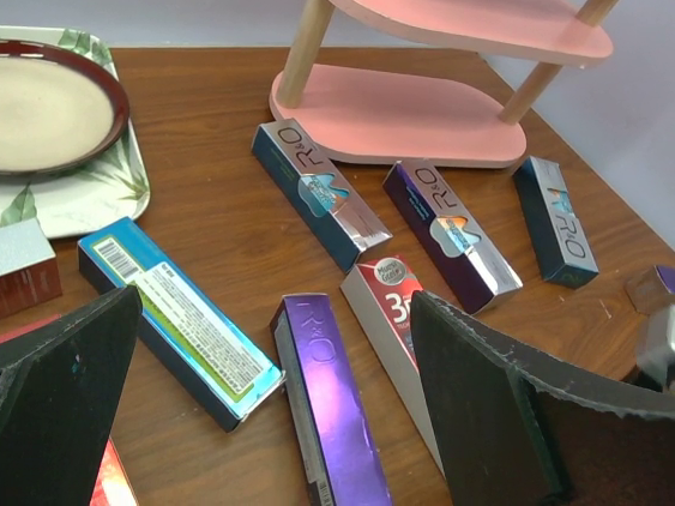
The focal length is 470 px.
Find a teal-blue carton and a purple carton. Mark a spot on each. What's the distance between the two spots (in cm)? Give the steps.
Teal-blue carton: at (225, 373), depth ≈ 33.7 cm
Purple carton: at (343, 469), depth ≈ 31.2 cm
Difference across the image ≈ 10.0 cm
Depth difference = 33.7 - 31.2 = 2.5 cm
Distance = √(difference across the image² + depth difference²) = √(10.0² + 2.5²) = 10.3 cm
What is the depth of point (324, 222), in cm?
48.0
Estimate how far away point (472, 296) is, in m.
0.48
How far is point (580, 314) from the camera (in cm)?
53.9
